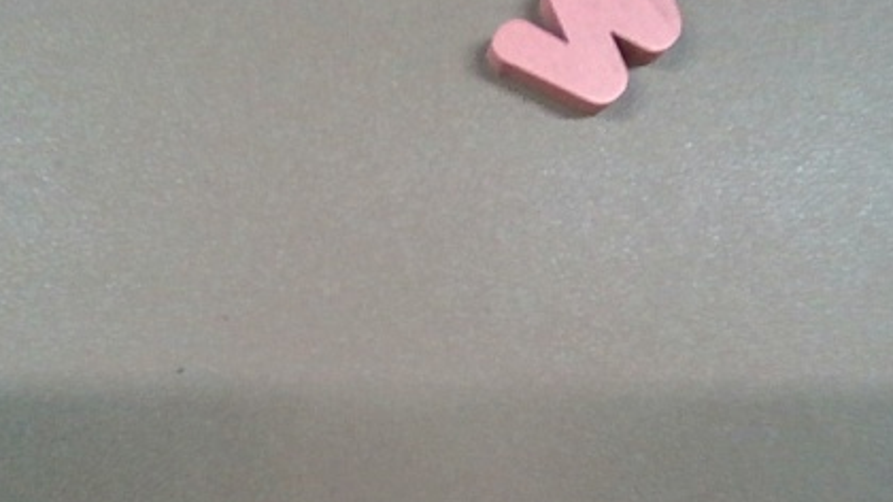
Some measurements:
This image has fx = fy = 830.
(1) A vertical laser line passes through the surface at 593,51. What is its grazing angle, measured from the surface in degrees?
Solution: 90°
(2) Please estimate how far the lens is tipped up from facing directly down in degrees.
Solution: 7°
